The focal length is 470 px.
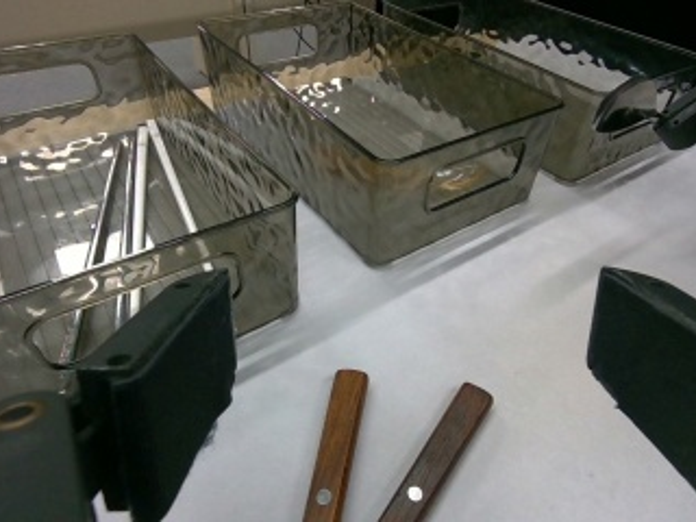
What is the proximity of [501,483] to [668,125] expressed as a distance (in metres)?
0.232

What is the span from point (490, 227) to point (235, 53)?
222 mm

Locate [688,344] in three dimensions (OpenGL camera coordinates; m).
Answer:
(0.051, -0.012, -0.067)

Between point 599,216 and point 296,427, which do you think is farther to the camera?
point 599,216

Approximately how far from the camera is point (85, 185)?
34.8cm

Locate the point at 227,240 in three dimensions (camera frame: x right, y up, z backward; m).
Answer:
(-0.051, 0.009, -0.206)

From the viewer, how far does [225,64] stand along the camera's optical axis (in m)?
0.370

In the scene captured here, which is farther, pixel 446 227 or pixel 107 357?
pixel 446 227

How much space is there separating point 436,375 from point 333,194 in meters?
0.128

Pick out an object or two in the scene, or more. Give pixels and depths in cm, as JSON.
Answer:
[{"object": "thin metal spoon", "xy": [631, 103], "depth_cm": 34.2}]

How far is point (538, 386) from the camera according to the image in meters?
0.233

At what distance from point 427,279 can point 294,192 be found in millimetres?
109

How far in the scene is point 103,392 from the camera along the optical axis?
0.210 ft

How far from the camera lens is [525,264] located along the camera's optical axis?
11.78 inches

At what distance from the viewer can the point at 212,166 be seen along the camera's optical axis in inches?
12.44

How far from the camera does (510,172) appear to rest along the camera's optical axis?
319 millimetres

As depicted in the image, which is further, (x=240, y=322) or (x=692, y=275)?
(x=692, y=275)

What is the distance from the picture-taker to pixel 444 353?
24.7cm
